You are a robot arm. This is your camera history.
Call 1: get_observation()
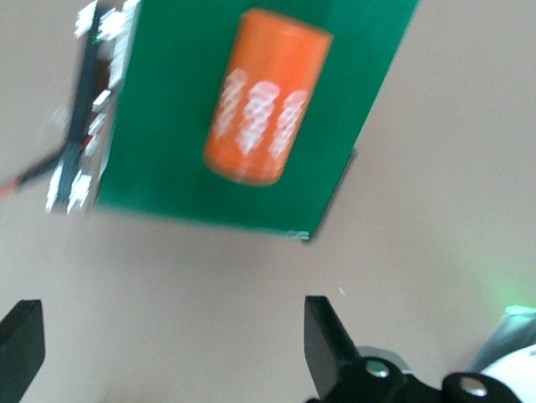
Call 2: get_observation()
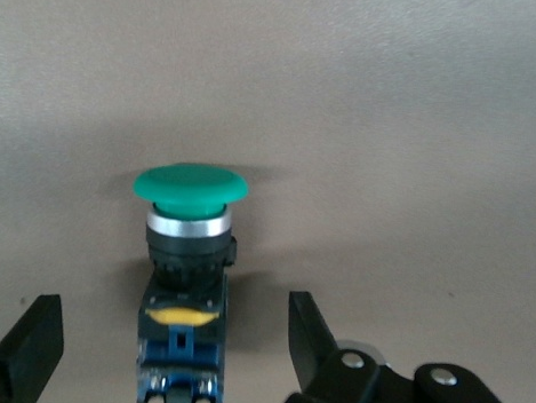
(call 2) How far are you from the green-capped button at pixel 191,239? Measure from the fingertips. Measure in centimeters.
3.5
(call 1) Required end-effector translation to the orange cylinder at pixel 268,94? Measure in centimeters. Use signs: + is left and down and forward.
[-4.2, -8.0, +6.4]
